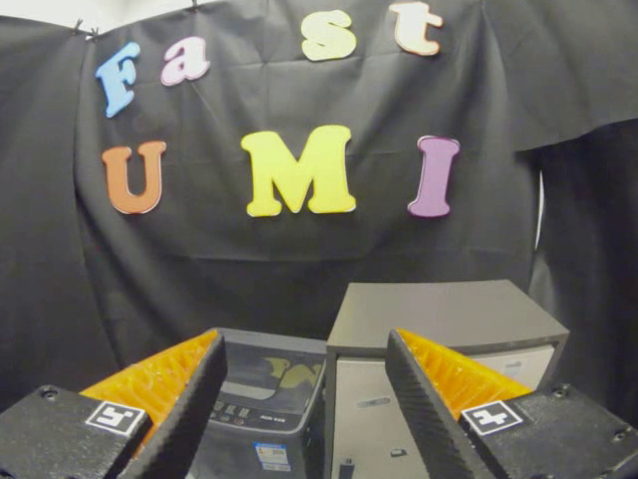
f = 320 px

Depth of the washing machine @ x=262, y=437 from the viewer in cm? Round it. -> About 50 cm
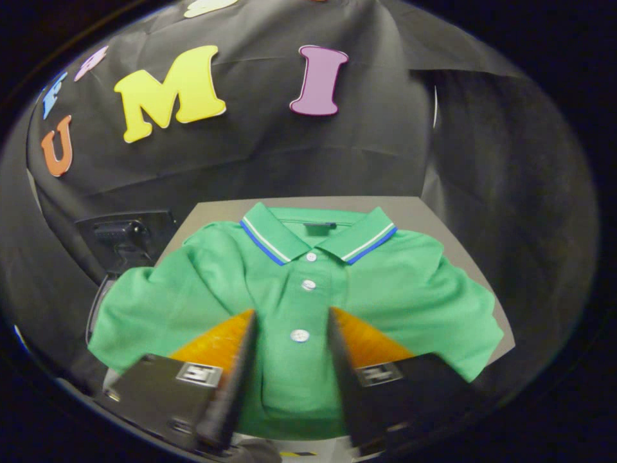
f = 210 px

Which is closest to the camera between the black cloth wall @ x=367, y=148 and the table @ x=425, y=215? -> The table
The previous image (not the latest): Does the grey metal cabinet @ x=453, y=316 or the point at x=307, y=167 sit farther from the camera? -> The point at x=307, y=167
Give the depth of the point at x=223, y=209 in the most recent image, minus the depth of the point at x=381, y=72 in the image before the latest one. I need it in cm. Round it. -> -64 cm
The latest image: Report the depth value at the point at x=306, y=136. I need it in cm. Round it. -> About 56 cm
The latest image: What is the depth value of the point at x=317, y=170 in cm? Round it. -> About 64 cm
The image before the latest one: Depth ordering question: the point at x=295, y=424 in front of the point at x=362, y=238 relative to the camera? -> Yes
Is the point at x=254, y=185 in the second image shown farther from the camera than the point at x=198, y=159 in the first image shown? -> No
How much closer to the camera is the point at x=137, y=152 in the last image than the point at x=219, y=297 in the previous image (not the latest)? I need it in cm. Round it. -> 71 cm
